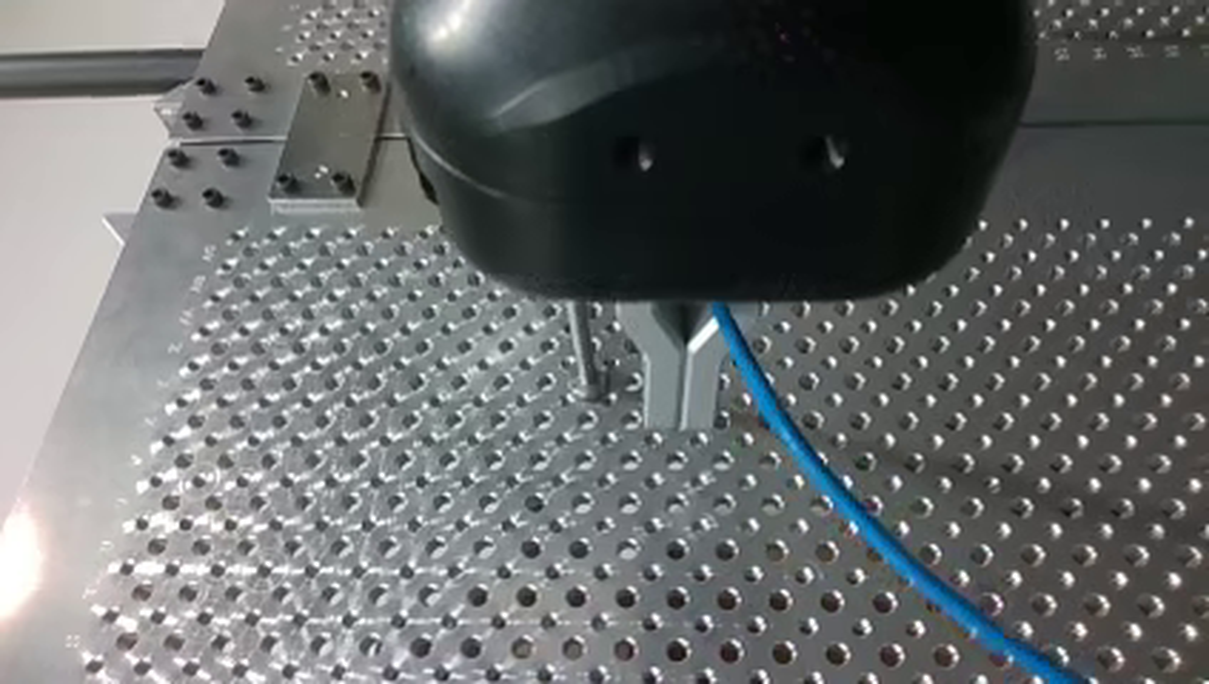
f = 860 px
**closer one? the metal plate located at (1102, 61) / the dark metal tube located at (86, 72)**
The metal plate.

